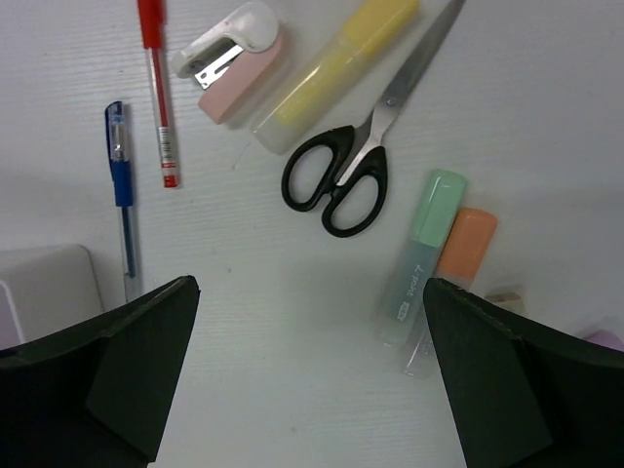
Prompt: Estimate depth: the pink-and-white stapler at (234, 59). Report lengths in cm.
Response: Depth: 20.8 cm.

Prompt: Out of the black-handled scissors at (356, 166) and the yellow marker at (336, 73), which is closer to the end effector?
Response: closer: the black-handled scissors

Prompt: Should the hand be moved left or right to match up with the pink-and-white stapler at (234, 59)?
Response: I'm going with left.

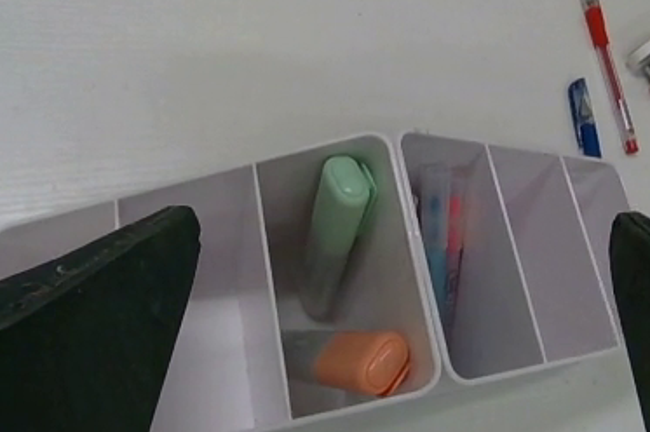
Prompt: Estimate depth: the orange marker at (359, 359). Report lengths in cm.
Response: Depth: 23.5 cm.

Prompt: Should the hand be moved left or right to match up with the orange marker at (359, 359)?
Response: I'm going with left.

